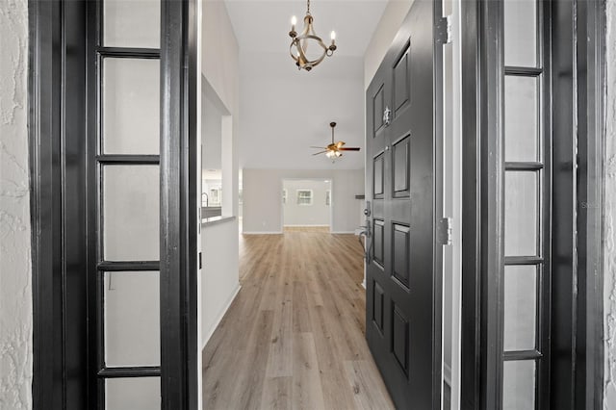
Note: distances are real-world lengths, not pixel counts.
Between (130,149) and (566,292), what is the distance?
1458 mm

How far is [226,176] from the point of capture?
3236 millimetres

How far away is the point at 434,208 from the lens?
1.06 metres

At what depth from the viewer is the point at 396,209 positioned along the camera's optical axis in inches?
57.5

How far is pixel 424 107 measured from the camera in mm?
1134

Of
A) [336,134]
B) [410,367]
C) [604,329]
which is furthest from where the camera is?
[336,134]

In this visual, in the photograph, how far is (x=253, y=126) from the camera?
6914 millimetres

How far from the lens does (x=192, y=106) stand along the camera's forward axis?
95 cm

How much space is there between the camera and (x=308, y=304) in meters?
3.03

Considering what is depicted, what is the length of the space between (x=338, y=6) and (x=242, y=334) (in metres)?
3.24

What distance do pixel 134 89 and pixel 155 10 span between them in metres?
0.28

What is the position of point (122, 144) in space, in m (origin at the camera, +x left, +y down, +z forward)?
(0.63, -0.20, 0.92)

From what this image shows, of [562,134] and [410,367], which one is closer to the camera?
[562,134]

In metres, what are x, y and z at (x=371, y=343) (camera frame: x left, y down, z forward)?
(-0.46, 1.00, 1.98)

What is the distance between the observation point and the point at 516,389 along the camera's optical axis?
905 mm

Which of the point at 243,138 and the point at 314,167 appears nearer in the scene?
the point at 243,138

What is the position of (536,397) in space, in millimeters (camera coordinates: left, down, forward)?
(-752, 632, 896)

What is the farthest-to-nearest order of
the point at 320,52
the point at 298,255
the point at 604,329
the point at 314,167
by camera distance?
1. the point at 314,167
2. the point at 298,255
3. the point at 320,52
4. the point at 604,329

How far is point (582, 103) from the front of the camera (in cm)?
78

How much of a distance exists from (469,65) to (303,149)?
734cm

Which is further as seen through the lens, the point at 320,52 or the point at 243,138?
the point at 243,138

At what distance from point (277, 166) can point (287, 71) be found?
16.1 feet

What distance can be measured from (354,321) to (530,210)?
202cm
